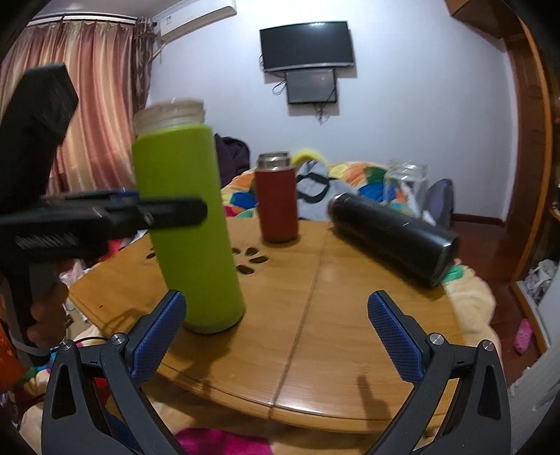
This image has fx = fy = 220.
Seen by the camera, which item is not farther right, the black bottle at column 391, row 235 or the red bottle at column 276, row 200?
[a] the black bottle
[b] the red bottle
b
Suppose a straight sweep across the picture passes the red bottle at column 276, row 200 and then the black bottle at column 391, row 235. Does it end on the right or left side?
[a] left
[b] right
b
